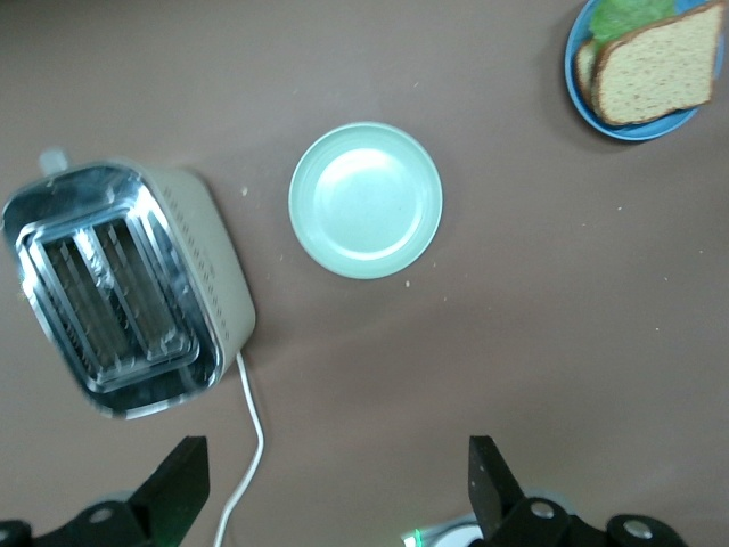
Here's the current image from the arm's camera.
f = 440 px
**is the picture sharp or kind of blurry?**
it's a bit soft, but everything main is still easy to make out.

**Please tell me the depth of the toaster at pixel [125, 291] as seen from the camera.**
42.9 centimeters

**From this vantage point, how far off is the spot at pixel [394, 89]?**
56.6 centimeters

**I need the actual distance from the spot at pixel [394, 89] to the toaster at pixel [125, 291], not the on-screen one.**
39.7 centimeters

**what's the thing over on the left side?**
it's a white toaster with a shiny metallic top.

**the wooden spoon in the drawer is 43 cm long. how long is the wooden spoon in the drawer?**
it's 43 cm long.

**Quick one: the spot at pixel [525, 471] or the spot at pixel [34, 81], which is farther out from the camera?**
The spot at pixel [525, 471]

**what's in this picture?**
a top-down view of a brownish-grey surface with some kitchen items on it, including a two-slot appliance, dishes and some food, plus black gripper fingers at the bottom edge.

